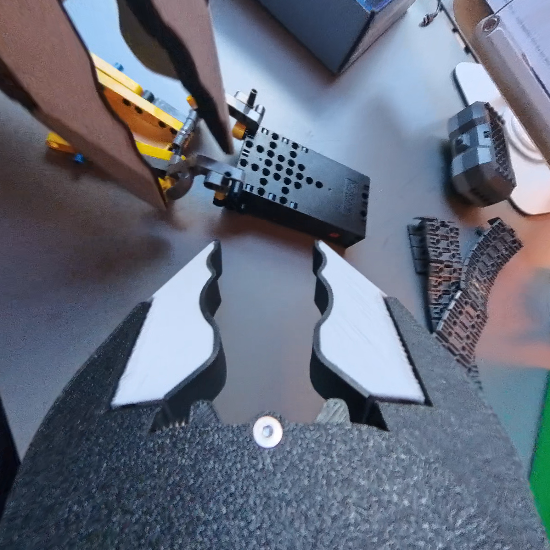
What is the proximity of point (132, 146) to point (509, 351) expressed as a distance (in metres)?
0.335

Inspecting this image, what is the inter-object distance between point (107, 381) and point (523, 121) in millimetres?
380

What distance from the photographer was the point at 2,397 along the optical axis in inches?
4.78

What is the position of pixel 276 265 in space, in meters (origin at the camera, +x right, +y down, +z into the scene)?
(0.001, -0.007, 0.186)

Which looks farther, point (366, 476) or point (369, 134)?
point (369, 134)

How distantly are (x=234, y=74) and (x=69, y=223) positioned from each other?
183 mm

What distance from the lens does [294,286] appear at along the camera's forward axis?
187 mm

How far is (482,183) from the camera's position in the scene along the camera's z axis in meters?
0.239

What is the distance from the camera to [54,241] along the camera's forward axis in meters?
0.144

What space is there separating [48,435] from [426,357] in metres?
0.094

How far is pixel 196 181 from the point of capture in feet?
0.594

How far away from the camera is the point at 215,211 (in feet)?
0.592

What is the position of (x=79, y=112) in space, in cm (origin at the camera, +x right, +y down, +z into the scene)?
(-7.4, -6.1, 9.2)

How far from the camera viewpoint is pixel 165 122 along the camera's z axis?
164mm

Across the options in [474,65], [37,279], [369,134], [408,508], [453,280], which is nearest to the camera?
[408,508]

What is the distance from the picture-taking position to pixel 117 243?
6.08 inches

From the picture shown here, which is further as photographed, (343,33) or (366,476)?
(343,33)

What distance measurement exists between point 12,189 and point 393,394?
8.42 inches

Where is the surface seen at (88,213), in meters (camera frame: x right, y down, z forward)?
(-0.116, -0.039, 0.153)

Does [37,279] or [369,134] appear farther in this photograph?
[369,134]

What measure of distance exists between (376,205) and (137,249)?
7.89 inches

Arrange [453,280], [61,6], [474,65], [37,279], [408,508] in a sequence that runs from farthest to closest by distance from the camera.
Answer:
1. [474,65]
2. [453,280]
3. [37,279]
4. [61,6]
5. [408,508]

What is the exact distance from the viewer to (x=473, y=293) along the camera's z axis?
8.75 inches
